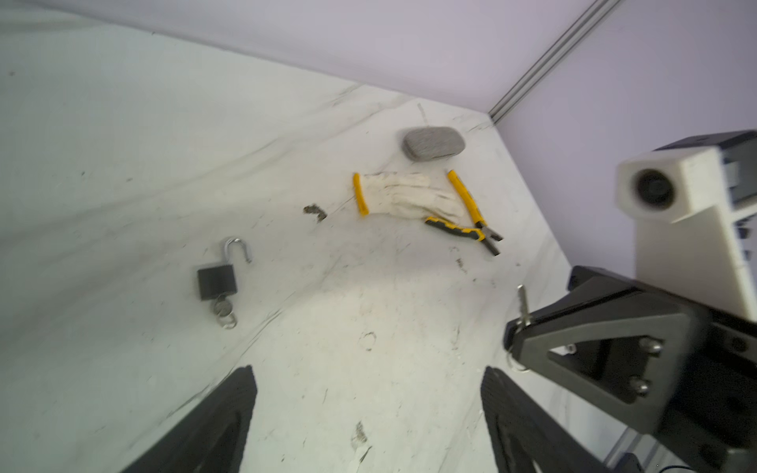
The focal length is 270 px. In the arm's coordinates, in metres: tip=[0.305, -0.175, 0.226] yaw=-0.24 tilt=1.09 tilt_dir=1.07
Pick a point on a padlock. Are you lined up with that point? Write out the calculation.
Padlock: pixel (217, 280)
Where the gripper would land if lowered straight down: (273, 405)
Error right in the picture ≈ -0.074 m
Error up in the picture ≈ 0.099 m
Picture right, in the arm's axes = (cos(yaw), sin(yaw)) = (cos(-0.24), sin(-0.24)) = (0.971, -0.238)
Picture up, in the arm's axes = (-sin(yaw), cos(yaw)) = (0.238, 0.971)
Move = error right × picture right + error up × picture up = -0.074 × (0.971, -0.238) + 0.099 × (0.238, 0.971) = (-0.048, 0.114) m
Target = tip + move = (0.305, -0.175) + (-0.048, 0.114) = (0.257, -0.061) m
Distance to move = √((-0.048)² + 0.114²) = 0.124 m
Lined up (within 0.02 m)? 0.124 ≥ 0.02, so no
